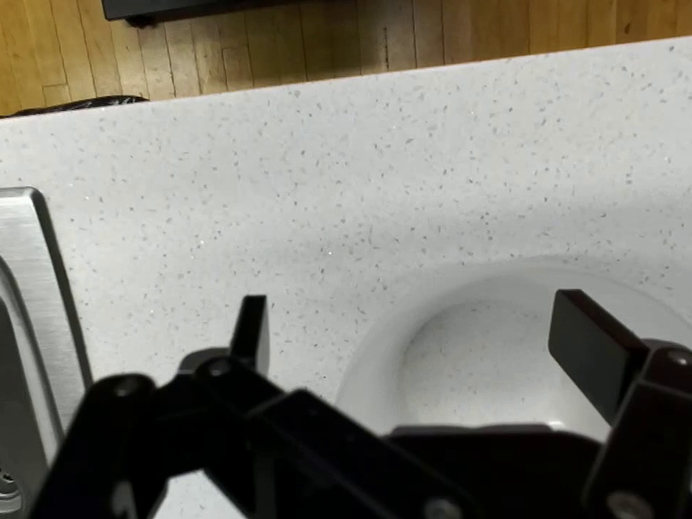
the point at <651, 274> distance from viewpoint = 342 mm
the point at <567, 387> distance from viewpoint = 360 mm
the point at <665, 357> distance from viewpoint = 116 mm
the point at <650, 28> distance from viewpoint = 1126 mm
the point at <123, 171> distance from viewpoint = 318 mm
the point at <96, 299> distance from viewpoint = 339 mm
